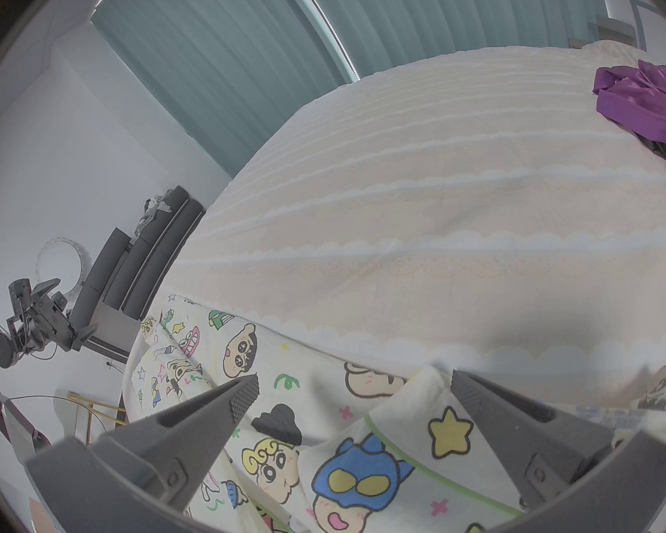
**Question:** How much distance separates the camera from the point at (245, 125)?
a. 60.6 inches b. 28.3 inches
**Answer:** a

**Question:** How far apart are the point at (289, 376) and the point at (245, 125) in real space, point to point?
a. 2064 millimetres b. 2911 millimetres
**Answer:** a

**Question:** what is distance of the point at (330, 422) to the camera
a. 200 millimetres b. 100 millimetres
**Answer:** b

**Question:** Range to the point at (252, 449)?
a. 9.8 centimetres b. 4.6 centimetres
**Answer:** a

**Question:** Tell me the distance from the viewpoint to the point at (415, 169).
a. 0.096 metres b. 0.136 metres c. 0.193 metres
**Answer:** c

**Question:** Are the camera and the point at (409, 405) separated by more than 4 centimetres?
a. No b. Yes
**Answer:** b

